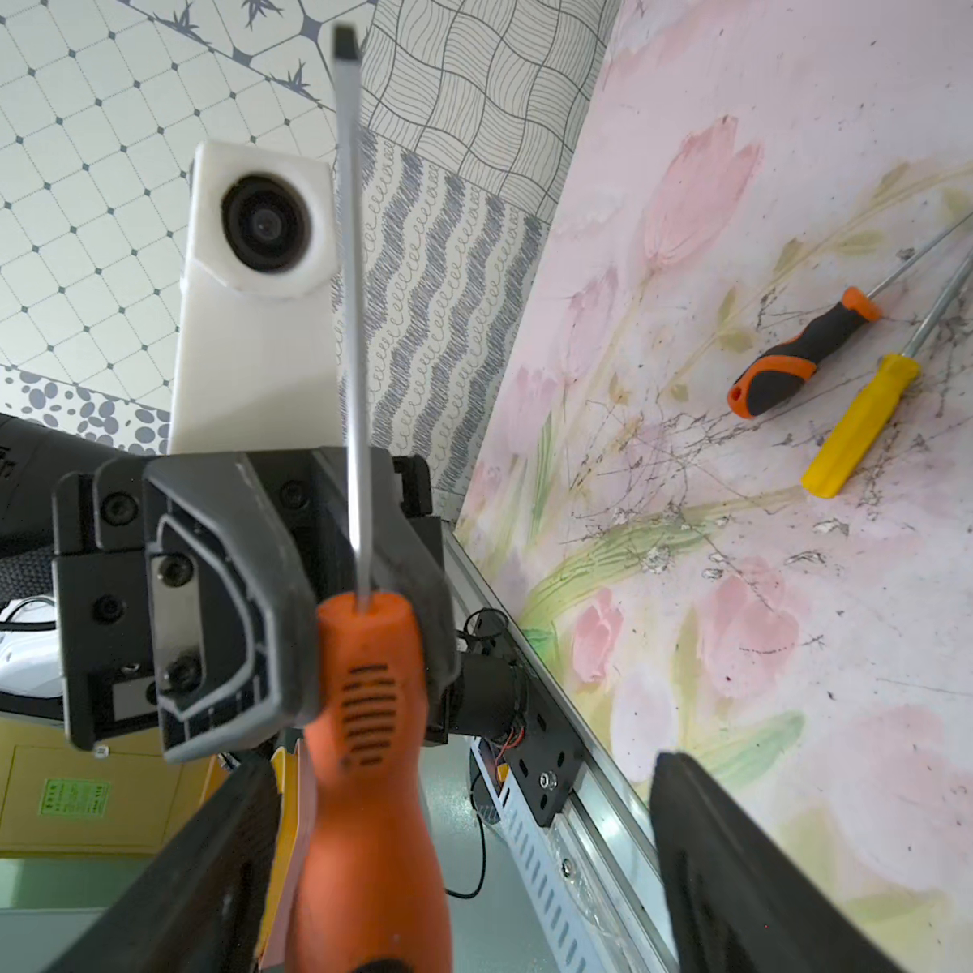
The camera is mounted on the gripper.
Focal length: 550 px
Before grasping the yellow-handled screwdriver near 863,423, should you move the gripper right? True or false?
true

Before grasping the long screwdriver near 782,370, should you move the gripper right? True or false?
true

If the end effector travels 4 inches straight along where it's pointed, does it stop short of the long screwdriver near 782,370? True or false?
true

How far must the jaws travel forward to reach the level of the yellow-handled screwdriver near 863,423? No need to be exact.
7 inches

